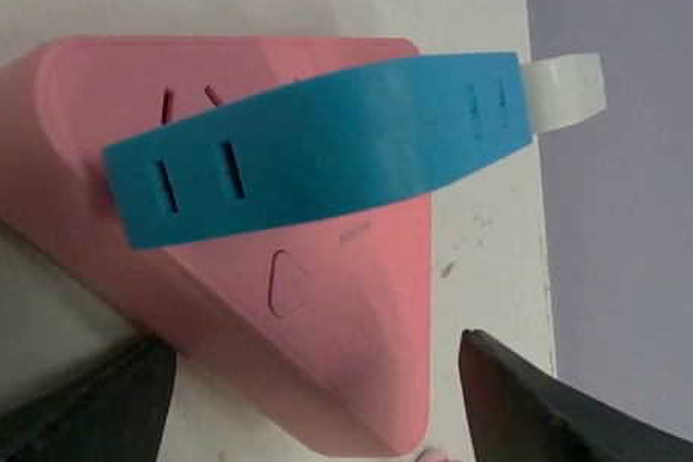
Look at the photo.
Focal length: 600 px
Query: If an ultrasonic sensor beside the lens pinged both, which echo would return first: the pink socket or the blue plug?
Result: the blue plug
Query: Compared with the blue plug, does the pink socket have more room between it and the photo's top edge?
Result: yes
